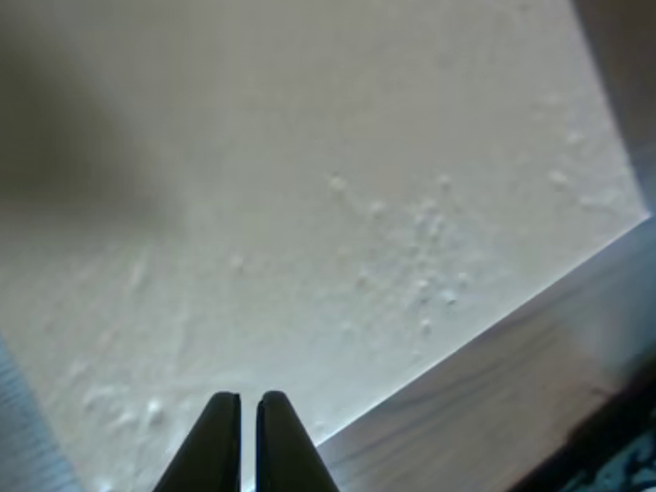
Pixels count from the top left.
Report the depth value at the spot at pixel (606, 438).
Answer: 0.494 m
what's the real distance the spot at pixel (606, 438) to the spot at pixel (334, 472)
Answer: 0.268 m
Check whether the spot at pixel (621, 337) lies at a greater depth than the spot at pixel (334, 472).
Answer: yes
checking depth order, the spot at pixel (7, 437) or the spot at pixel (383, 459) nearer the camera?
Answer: the spot at pixel (7, 437)
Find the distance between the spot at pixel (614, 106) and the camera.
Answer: 0.410 m
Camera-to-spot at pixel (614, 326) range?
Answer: 0.482 m
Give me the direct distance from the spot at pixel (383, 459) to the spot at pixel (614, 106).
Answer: 0.290 m
